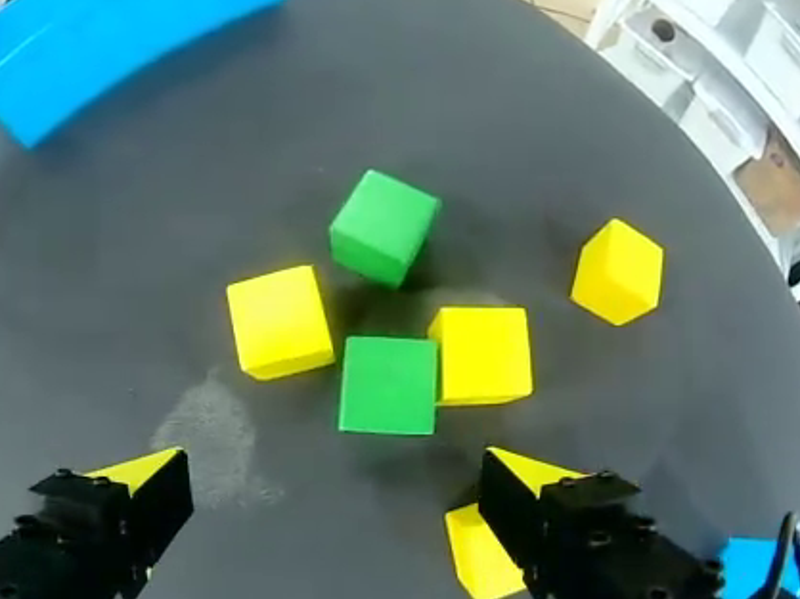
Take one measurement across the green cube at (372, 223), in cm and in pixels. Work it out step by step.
Physical size ≈ 3.0 cm
Opposite edges: (343, 208), (420, 247)
Apparent size = sqrt((420 - 343)^2 + (247 - 208)^2) = 86 px
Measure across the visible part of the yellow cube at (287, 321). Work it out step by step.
Physical size ≈ 3.0 cm
Opposite edges: (234, 335), (323, 313)
Apparent size = sqrt((323 - 234)^2 + (335 - 313)^2) = 92 px
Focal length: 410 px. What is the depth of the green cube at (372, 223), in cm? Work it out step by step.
Distance = focal length * physical size / apparent size = 410 * 3.0 / 86 = 14.3 cm
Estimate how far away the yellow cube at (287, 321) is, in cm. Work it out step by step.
Distance = focal length * physical size / apparent size = 410 * 3.0 / 92 = 13.4 cm
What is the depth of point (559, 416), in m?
0.14
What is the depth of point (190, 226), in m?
0.17
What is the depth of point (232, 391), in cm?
14.9
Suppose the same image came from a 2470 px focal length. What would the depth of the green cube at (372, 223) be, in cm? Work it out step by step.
Distance = focal length * physical size / apparent size = 2470 * 3.0 / 86 = 86.2 cm
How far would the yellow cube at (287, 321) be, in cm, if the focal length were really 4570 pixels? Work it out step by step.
Distance = focal length * physical size / apparent size = 4570 * 3.0 / 92 = 149.0 cm
